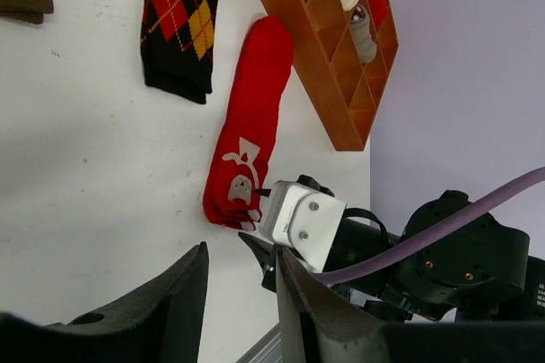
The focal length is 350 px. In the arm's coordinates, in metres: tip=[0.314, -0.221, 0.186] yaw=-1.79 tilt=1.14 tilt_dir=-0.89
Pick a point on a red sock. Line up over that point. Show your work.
Red sock: pixel (240, 167)
Where the gripper would land: (55, 220)
Offset right in the image ≈ 0.191 m
Offset up in the image ≈ 0.045 m
Image right, in the arm's axes = (cos(yaw), sin(yaw)) = (cos(-1.79), sin(-1.79)) = (-0.217, -0.976)
Image up, in the arm's axes = (-sin(yaw), cos(yaw)) = (0.976, -0.217)
Move = offset right × image right + offset up × image up = 0.191 × (-0.217, -0.976) + 0.045 × (0.976, -0.217) = (0.002, -0.196) m
Goal = tip + move = (0.314, -0.221) + (0.002, -0.196) = (0.316, -0.417) m
Length of the move = √(0.002² + (-0.196)²) = 0.196 m
Already lined up (within 0.02 m)? 0.196 ≥ 0.02, so no
